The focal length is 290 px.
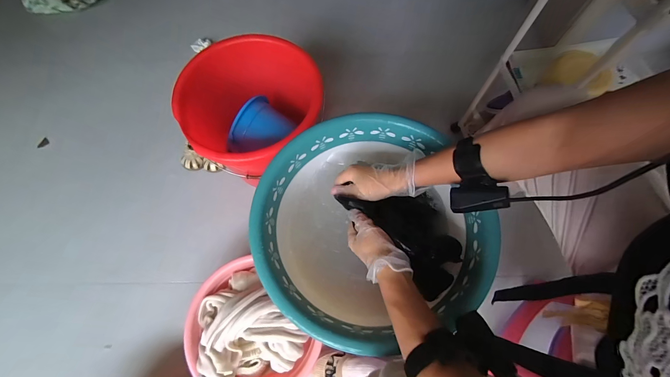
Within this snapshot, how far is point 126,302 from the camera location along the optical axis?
772 mm

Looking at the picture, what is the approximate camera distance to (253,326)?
59.3 cm

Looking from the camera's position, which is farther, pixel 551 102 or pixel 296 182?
pixel 296 182

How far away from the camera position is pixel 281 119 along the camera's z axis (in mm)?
806

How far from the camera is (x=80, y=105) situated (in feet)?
3.310

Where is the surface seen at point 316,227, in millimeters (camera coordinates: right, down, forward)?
(-35, 73, 534)

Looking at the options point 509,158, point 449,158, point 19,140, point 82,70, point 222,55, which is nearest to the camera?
point 509,158

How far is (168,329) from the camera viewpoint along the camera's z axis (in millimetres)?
742

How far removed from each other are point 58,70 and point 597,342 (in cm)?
166.5

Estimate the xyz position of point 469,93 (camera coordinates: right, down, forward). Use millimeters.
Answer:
(581, -410, 1234)

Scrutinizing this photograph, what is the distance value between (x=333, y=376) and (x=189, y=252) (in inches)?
20.18

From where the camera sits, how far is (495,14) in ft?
3.887

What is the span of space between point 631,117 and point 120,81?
1.314 m

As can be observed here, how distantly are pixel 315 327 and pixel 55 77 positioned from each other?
135.0cm

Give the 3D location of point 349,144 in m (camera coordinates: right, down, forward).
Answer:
(0.028, -0.086, 0.559)

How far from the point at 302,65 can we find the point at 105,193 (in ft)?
2.432

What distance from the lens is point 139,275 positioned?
800mm

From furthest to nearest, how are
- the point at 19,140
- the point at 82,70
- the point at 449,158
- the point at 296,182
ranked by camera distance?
the point at 82,70 → the point at 19,140 → the point at 296,182 → the point at 449,158

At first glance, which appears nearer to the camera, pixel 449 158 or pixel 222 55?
pixel 449 158

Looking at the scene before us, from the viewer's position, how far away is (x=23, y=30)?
1.153 m

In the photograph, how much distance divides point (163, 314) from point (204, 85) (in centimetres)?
60.9

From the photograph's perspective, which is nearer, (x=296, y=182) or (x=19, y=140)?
(x=296, y=182)

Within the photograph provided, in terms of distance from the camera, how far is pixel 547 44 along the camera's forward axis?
102.7 centimetres
